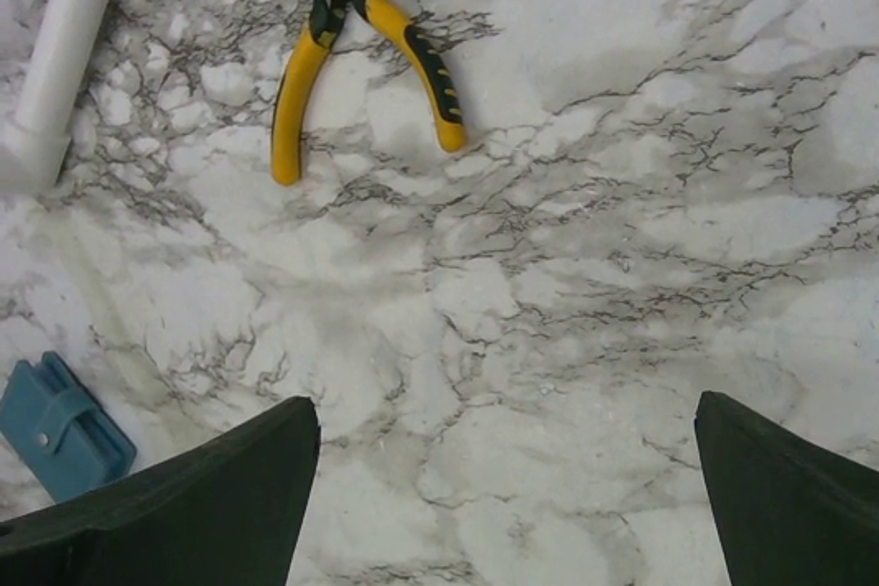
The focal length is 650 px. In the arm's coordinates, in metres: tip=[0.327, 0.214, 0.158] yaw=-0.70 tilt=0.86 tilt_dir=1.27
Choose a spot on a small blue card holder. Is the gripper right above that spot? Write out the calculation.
Small blue card holder: pixel (56, 427)
Where the gripper would land: (652, 337)
Offset right in the picture ≈ -0.388 m
Offset up in the picture ≈ -0.073 m
Picture right, in the arm's axes = (cos(yaw), sin(yaw)) = (cos(-0.70), sin(-0.70)) = (0.765, -0.644)
Picture up, in the arm's axes = (-sin(yaw), cos(yaw)) = (0.644, 0.765)
Move = offset right × picture right + offset up × picture up = -0.388 × (0.765, -0.644) + (-0.073) × (0.644, 0.765) = (-0.344, 0.194) m
Target = tip + move = (0.327, 0.214) + (-0.344, 0.194) = (-0.017, 0.408) m
Distance to move = √((-0.344)² + 0.194²) = 0.395 m
Lined up (within 0.02 m)? 0.395 ≥ 0.02, so no
